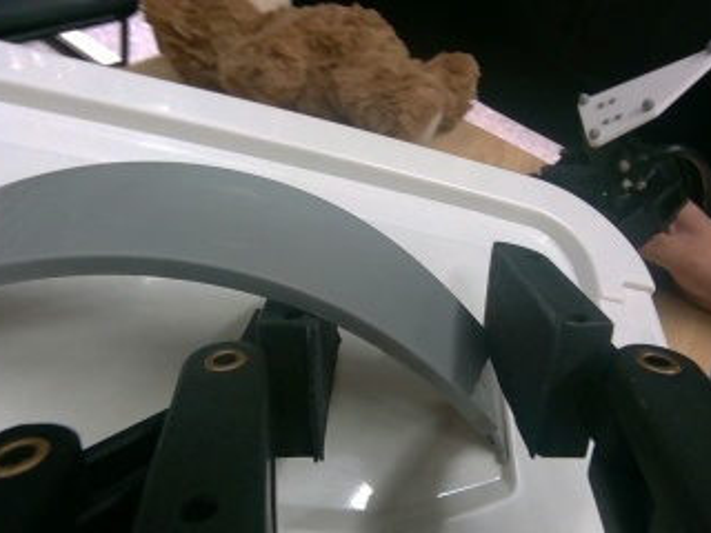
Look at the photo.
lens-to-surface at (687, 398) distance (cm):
6.2
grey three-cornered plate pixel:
(649, 94)
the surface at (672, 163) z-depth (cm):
30.4
